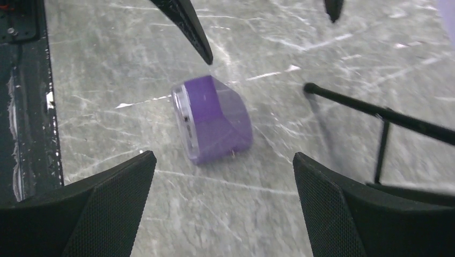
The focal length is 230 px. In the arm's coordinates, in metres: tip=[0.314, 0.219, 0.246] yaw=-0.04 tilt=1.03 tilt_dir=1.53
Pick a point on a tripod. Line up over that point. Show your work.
Tripod: at (361, 105)
Going straight down, the gripper lands at: (229, 161)
Error right in the picture ≈ 0.162 m
Error up in the picture ≈ 0.066 m
Picture right, in the arm's axes = (cos(yaw), sin(yaw)) = (cos(-0.04), sin(-0.04)) = (0.999, -0.040)
Picture up, in the arm's axes = (-sin(yaw), cos(yaw)) = (0.040, 0.999)
Move = error right × picture right + error up × picture up = 0.162 × (0.999, -0.040) + 0.066 × (0.040, 0.999) = (0.164, 0.059) m
Goal = tip + move = (0.314, 0.219) + (0.164, 0.059) = (0.478, 0.278) m
Length of the move = √(0.164² + 0.059²) = 0.174 m
Lined up already (within 0.02 m)? 0.174 ≥ 0.02, so no
